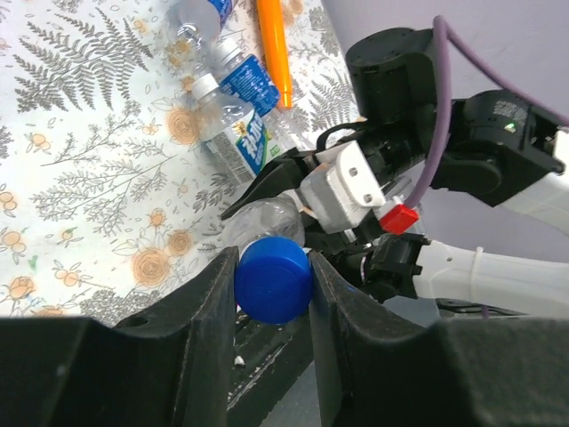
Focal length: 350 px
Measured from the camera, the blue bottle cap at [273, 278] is one hundred twenty-four millimetres away.
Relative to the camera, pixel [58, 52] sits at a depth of three hundred forty-three millimetres.
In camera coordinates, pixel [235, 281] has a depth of one hundred twenty-eight millimetres.
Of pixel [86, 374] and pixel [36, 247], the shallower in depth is pixel [86, 374].
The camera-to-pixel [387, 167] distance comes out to three hundred three millimetres.
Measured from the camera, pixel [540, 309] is three hundred sixty-nine millimetres away.
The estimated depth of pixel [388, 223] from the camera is two hundred nineteen millimetres.
